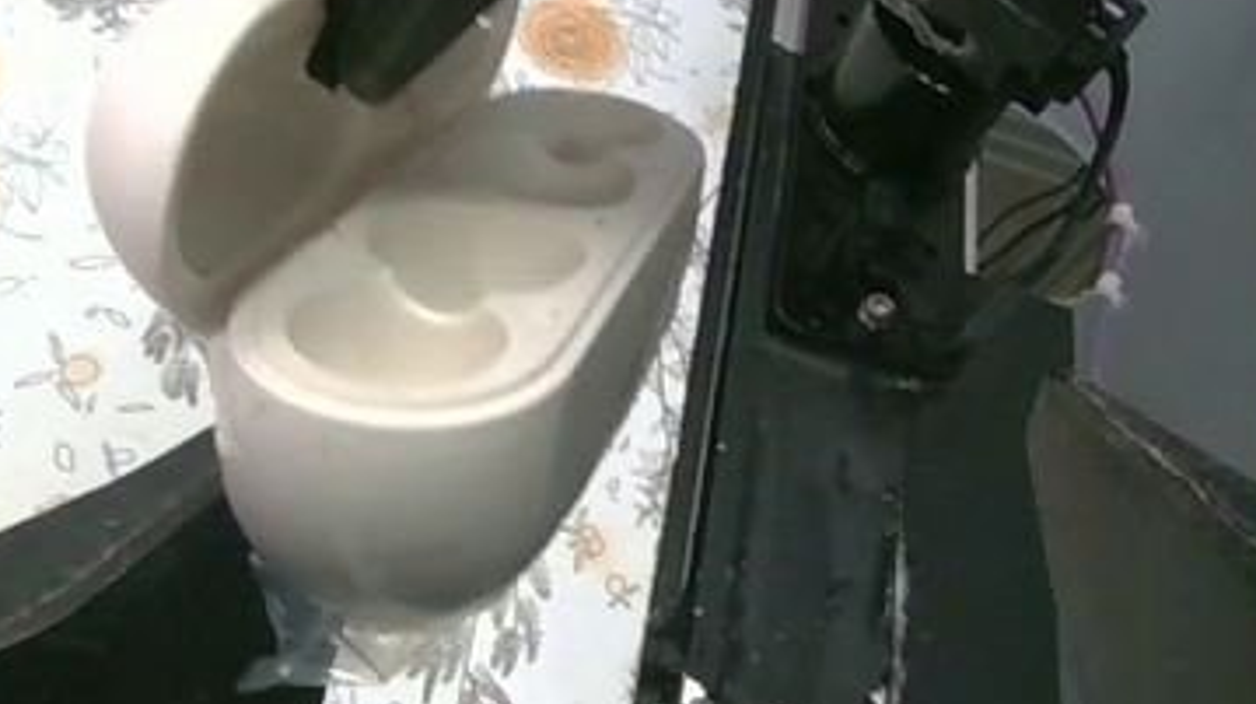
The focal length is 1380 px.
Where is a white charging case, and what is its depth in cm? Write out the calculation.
Location: (428, 285)
Opposite edges: (105, 69), (604, 446)
Apparent size = √((604 - 105)² + (446 - 69)²) = 625 px
True size ≈ 4.3 cm
Depth = focal length · true size / apparent size = 1380 · 4.3 / 625 = 9.5 cm
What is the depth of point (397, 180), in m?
0.12
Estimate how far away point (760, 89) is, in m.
0.52
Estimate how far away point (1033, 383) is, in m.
0.48
